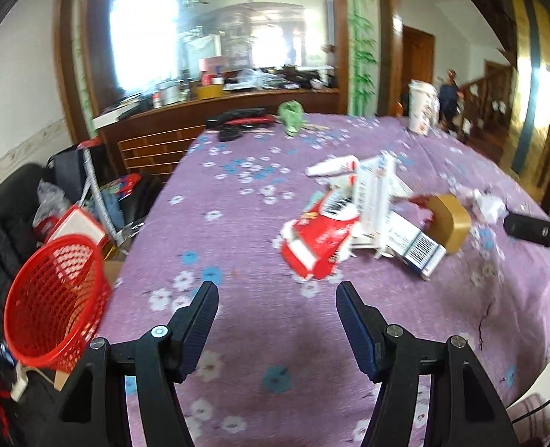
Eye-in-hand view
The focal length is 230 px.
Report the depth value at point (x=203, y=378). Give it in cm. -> Around 15.0 cm.
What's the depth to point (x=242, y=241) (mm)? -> Somewhere near 277 mm.
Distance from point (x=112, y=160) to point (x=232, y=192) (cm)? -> Close to 109.7 cm.
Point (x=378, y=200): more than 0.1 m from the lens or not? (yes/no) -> yes
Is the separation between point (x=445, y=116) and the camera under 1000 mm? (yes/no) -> no
